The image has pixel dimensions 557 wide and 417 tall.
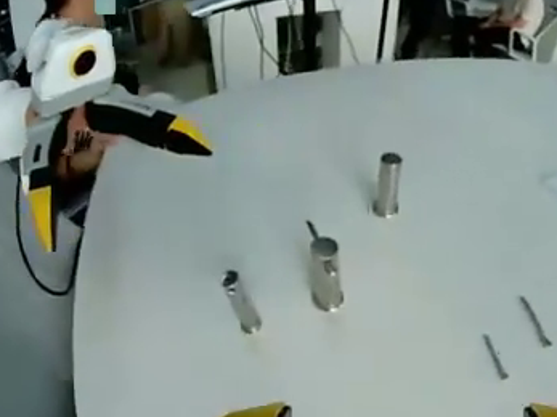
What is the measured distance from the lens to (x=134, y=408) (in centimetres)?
21.8

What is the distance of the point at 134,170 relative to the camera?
0.461m

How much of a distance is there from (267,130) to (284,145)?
0.053 m

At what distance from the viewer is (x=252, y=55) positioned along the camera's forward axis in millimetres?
1858

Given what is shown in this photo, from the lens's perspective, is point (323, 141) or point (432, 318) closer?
point (432, 318)

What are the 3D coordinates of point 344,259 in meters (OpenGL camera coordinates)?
(0.057, -0.044, -0.289)

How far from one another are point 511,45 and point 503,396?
2.807 meters

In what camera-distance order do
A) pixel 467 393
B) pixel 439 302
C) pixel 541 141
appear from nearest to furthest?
pixel 467 393 < pixel 439 302 < pixel 541 141

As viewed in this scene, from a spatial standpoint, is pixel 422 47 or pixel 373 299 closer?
pixel 373 299

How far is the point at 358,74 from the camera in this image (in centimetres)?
60.3

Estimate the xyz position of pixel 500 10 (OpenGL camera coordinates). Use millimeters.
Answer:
(1620, 1767, -2052)

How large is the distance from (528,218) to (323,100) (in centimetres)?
35.7

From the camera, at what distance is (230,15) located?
5.549 ft

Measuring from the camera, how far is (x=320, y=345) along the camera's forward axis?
0.766ft

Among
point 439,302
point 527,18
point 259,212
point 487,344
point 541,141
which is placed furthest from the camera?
point 527,18

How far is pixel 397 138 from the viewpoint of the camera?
421 mm

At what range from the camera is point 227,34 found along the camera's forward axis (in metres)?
1.770

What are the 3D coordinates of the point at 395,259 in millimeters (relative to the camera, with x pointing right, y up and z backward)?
(101, -43, -280)

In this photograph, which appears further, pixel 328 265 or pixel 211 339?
pixel 211 339

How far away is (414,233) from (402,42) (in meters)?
2.488

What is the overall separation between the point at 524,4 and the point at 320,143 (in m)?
2.785

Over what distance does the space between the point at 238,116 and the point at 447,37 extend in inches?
122.09

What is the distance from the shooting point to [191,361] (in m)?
0.241
